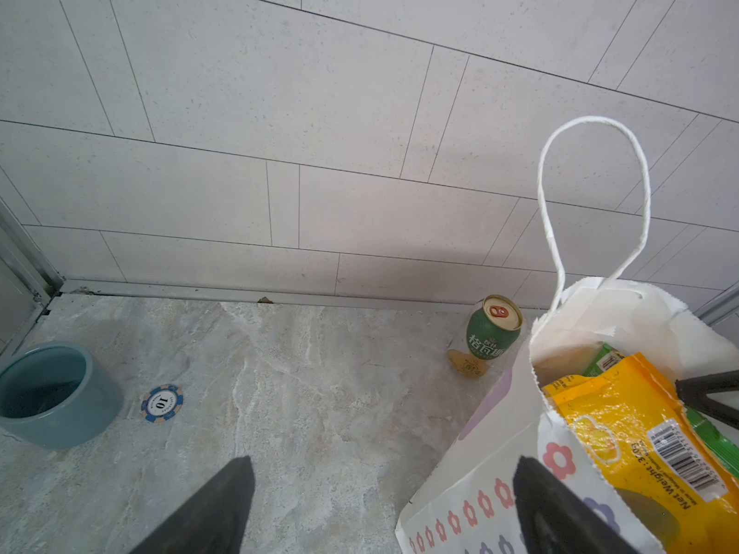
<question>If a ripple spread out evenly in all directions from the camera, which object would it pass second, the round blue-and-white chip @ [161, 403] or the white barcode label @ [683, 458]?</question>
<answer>the round blue-and-white chip</answer>
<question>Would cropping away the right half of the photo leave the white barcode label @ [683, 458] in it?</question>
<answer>no</answer>
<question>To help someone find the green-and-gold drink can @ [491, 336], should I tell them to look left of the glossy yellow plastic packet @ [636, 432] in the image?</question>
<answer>yes</answer>
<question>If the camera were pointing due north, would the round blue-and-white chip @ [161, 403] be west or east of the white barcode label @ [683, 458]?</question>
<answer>west</answer>
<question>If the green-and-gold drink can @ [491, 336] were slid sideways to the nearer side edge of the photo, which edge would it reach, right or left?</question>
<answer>right</answer>
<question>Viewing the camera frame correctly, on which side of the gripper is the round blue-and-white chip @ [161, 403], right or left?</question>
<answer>left</answer>
